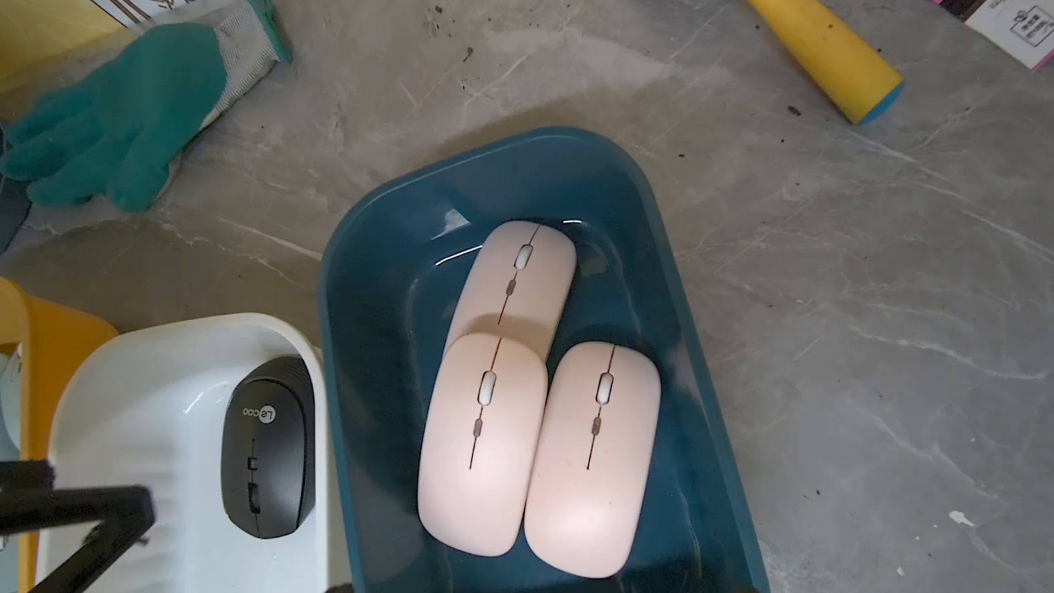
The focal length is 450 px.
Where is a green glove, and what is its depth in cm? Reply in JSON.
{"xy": [135, 113], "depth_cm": 31.8}
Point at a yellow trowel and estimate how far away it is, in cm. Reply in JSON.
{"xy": [807, 29], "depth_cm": 23.7}
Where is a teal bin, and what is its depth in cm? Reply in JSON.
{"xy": [641, 182], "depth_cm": 19.6}
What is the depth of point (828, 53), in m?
0.234
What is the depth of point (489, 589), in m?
0.242
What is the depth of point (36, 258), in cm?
34.5
